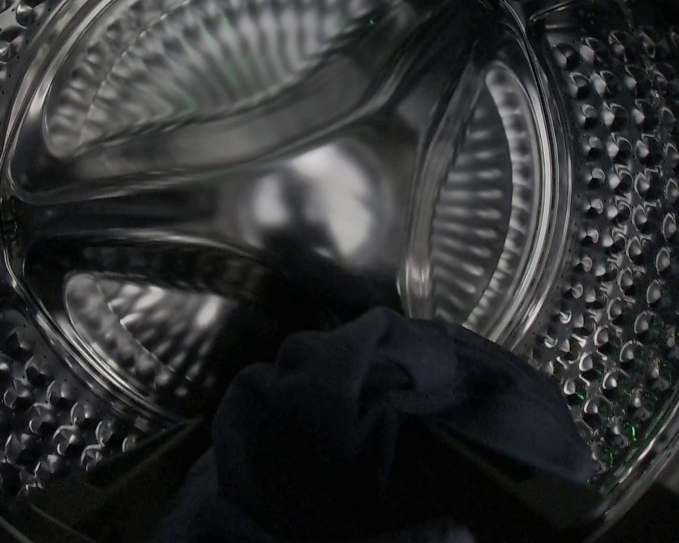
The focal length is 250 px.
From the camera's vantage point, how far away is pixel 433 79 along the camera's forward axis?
0.128 m

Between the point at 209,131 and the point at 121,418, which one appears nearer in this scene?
the point at 209,131

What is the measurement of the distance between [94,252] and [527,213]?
402mm

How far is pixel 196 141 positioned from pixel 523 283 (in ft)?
1.079

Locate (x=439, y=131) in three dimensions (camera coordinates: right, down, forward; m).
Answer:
(0.060, -0.083, 0.136)

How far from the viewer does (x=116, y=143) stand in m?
0.102

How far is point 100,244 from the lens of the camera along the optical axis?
0.117 meters

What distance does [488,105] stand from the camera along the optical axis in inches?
6.65

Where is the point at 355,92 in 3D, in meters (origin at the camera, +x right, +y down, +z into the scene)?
(0.010, -0.092, 0.115)

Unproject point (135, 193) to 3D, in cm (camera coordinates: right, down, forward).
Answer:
(-11.4, -4.7, 11.2)

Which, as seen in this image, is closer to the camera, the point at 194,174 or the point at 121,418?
the point at 194,174

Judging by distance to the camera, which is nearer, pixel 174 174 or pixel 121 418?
pixel 174 174

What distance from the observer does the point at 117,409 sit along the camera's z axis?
150 millimetres

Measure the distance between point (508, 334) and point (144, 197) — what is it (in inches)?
13.83

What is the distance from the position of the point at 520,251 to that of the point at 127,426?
0.447 meters

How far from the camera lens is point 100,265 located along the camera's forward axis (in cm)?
12.3

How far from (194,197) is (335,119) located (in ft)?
0.272

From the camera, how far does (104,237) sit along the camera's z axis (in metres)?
0.116

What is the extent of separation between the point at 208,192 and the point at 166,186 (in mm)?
25

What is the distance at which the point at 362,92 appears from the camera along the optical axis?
11.6 centimetres

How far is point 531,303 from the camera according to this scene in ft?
0.802
